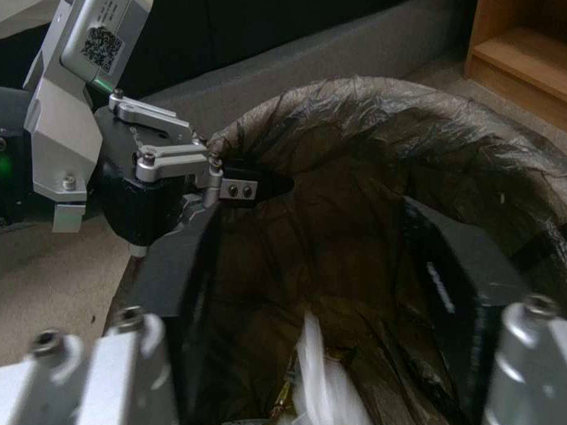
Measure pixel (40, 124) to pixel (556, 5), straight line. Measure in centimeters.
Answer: 122.5 centimeters or so.
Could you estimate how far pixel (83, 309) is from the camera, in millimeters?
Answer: Somewhere near 637 millimeters.
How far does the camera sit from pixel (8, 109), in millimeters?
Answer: Depth: 231 millimeters.
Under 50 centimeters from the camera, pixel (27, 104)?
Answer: Yes.
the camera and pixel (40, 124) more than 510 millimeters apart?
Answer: No.
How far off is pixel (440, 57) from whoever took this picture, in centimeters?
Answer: Looks like 106.7 centimeters.
